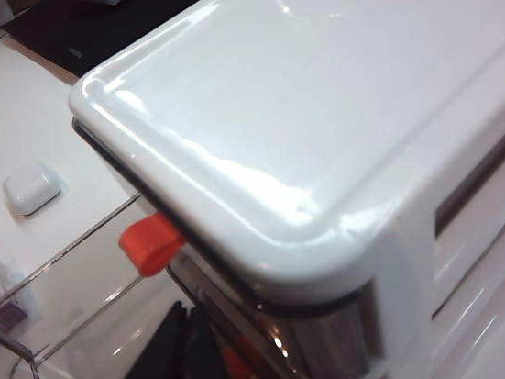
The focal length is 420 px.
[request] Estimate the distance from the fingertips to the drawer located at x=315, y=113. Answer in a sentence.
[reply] The straight-line distance between the gripper tips and the drawer located at x=315, y=113 is 6.0cm.
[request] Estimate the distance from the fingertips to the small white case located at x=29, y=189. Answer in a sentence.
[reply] The straight-line distance between the gripper tips and the small white case located at x=29, y=189 is 32.2cm.
